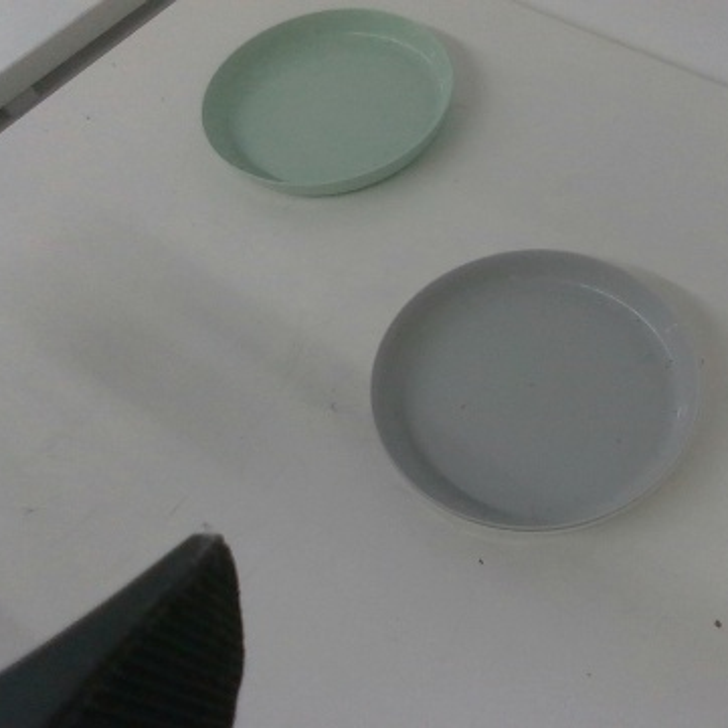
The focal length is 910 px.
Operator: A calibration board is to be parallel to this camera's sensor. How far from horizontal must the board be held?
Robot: 36 degrees
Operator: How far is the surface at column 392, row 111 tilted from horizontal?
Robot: 0 degrees
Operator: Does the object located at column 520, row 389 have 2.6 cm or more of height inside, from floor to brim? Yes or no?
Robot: no
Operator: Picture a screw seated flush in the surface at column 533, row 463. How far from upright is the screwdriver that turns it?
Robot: 0 degrees
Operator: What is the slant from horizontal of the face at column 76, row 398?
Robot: 0 degrees
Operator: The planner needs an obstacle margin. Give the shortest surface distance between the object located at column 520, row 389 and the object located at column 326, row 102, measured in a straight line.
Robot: 10.4 cm
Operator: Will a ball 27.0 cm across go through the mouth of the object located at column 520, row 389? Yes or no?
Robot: no
